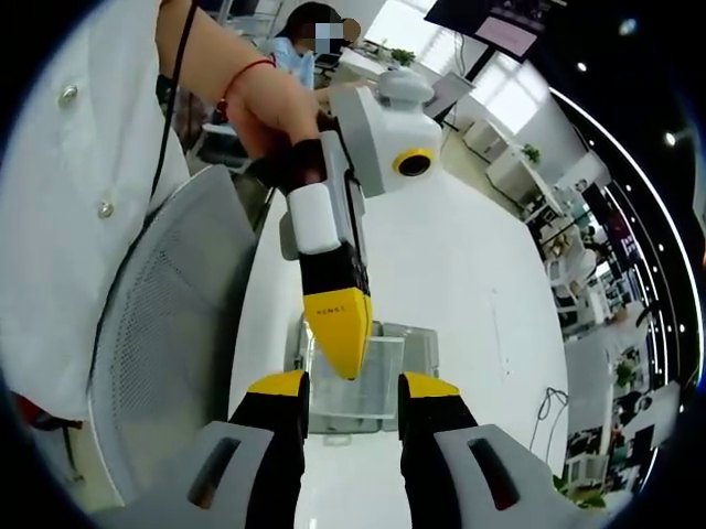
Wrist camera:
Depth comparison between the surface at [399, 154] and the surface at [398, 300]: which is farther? The surface at [398, 300], it's more distant.
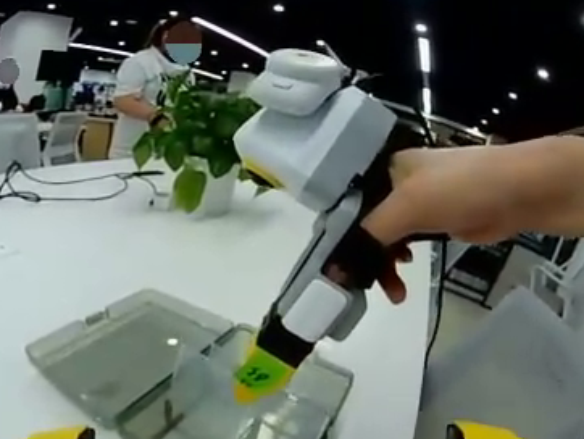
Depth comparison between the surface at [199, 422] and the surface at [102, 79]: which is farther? The surface at [102, 79], it's more distant.
